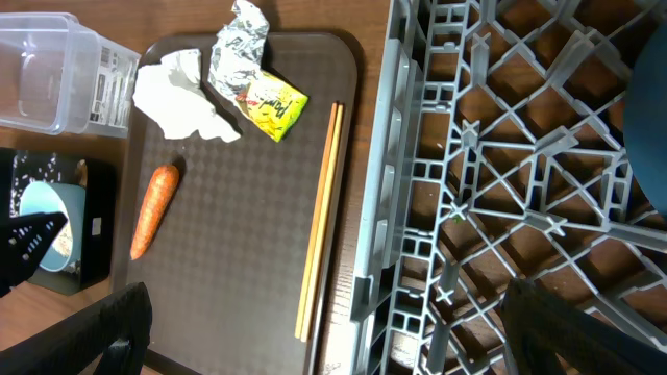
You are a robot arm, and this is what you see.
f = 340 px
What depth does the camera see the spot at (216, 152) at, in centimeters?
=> 39.3 cm
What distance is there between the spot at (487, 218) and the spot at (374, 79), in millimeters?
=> 162 mm
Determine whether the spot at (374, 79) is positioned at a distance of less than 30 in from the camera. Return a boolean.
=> True
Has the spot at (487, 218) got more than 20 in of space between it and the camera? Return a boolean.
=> False
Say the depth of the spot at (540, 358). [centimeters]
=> 8.3 cm
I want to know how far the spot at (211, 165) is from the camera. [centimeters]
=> 39.6 cm
